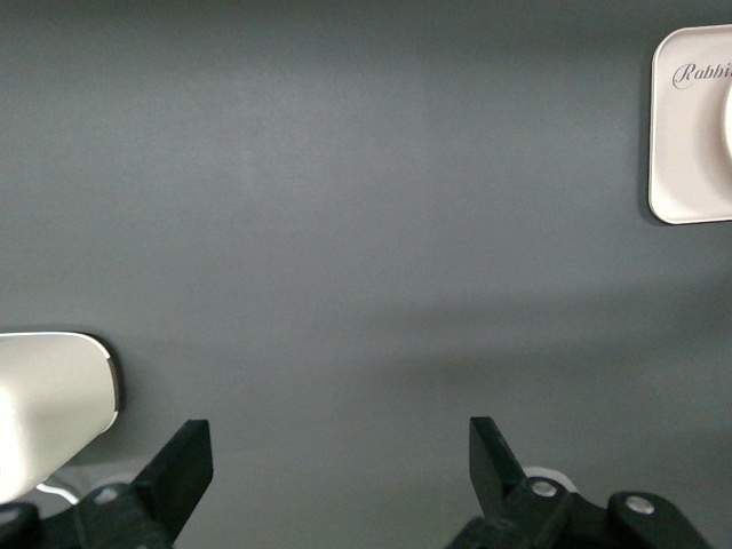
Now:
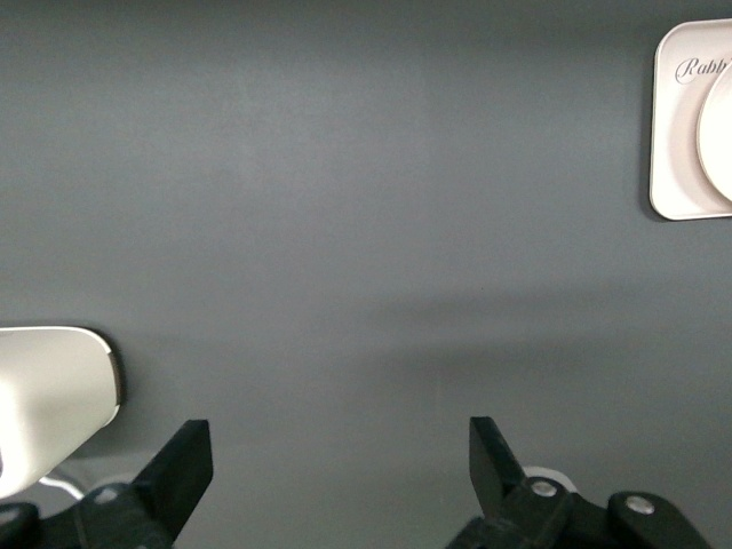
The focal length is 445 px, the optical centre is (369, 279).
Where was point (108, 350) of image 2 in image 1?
[107, 355]
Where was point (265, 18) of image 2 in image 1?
[265, 25]
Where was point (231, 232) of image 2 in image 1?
[231, 237]
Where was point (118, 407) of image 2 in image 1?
[116, 413]
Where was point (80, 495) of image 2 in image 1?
[77, 500]
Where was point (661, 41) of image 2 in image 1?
[658, 47]
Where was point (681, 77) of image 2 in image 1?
[678, 82]
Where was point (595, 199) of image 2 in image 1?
[594, 203]
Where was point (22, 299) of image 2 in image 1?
[21, 304]
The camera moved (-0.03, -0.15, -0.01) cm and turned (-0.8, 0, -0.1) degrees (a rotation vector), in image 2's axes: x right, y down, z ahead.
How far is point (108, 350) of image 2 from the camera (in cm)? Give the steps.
Same point in image 1: (107, 355)
Lens distortion: small
Corrected for the turn = (107, 355) rotated by (0.8, 0, 0.1) degrees = (107, 348)
Disparity in y = 348 − 350 = -2 px, too small to triangulate
Depth by eye ≈ 54.1 cm
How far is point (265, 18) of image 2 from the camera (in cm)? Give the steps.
Same point in image 1: (265, 25)
Lens distortion: small
Corrected for the turn = (265, 25) rotated by (0.8, 0, 0.1) degrees = (265, 17)
Disparity in y = 17 − 18 = -1 px, too small to triangulate
Depth by eye ≈ 49.1 cm
